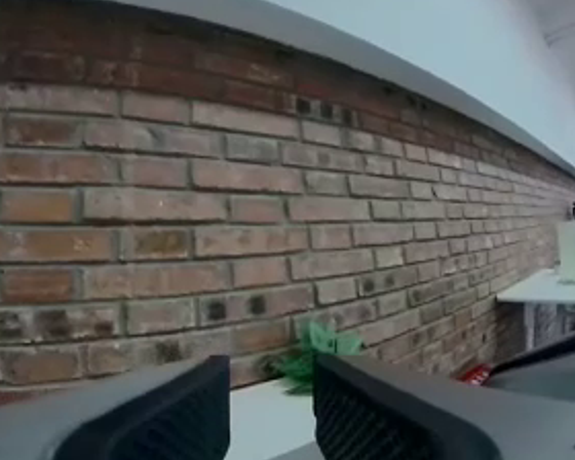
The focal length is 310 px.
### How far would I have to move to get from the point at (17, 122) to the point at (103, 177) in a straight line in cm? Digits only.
16.2

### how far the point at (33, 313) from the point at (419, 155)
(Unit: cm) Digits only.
98.5

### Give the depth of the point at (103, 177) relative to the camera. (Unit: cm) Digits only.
42.4

